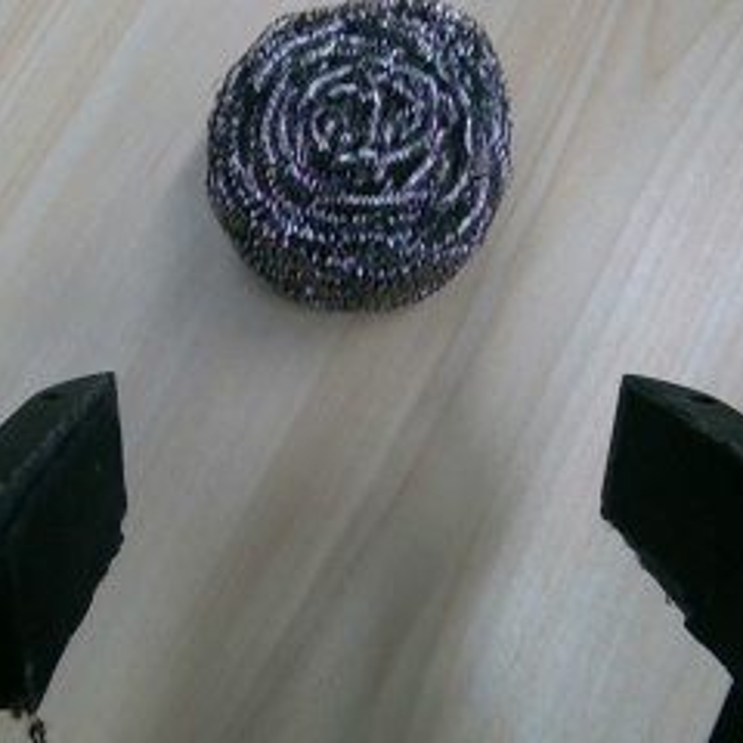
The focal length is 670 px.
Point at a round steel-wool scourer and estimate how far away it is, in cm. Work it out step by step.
Pixel: (357, 178)
Edge pixels: (208, 154), (509, 154)
Size in pixels = 509 - 208 = 301 px
Real size ≈ 5.5 cm
Depth = focal length * real size / size in pixels = 670 * 5.5 / 301 = 12.2 cm
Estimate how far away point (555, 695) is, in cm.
14.0
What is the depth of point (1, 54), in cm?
16.5
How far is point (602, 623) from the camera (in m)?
0.14
